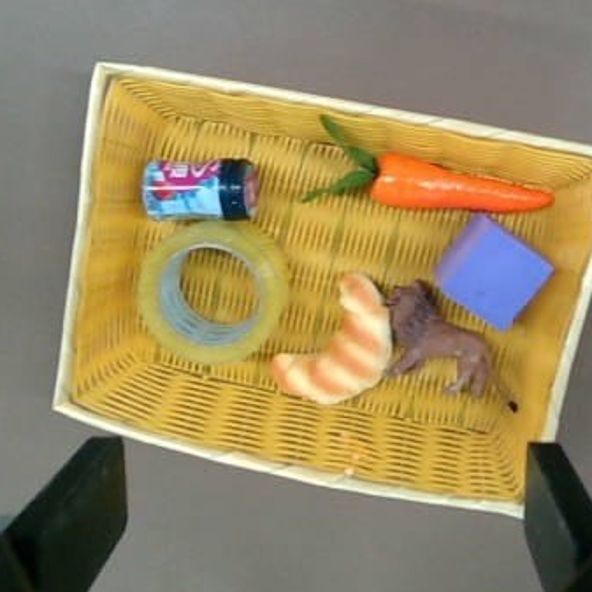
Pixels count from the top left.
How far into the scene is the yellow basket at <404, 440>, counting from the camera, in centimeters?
about 56.2 cm
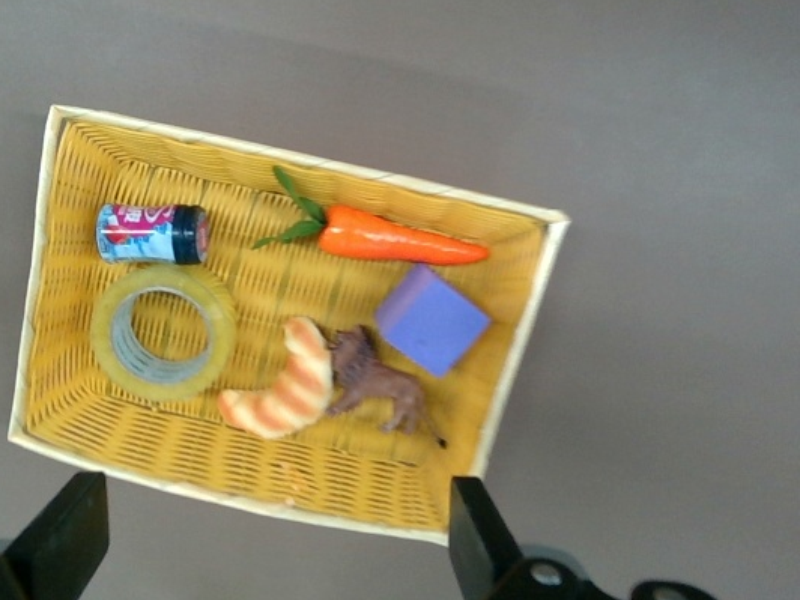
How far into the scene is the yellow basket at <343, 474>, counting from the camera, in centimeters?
about 51.8 cm
